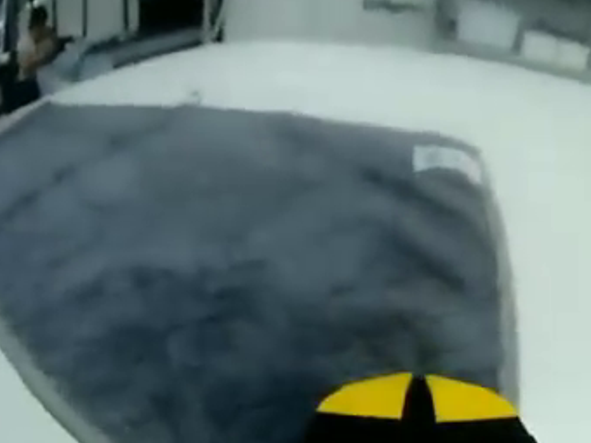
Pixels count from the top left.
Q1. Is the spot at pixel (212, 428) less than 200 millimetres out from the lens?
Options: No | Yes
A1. Yes

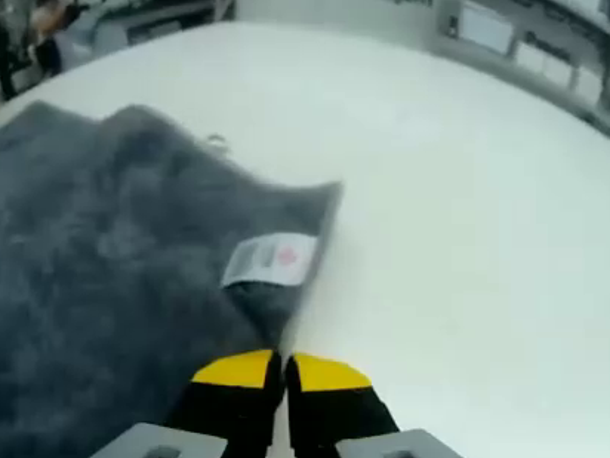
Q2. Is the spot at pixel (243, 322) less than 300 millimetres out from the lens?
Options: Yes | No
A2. Yes

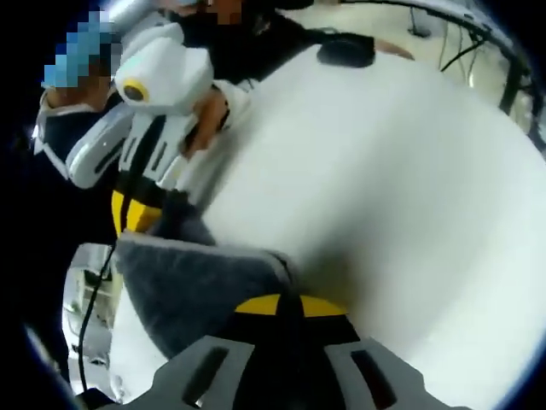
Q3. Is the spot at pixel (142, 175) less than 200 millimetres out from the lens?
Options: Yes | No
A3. Yes

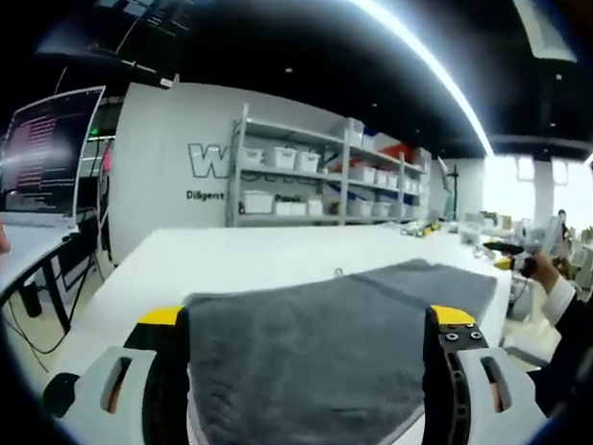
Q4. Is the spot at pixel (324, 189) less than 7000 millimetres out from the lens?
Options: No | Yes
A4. Yes

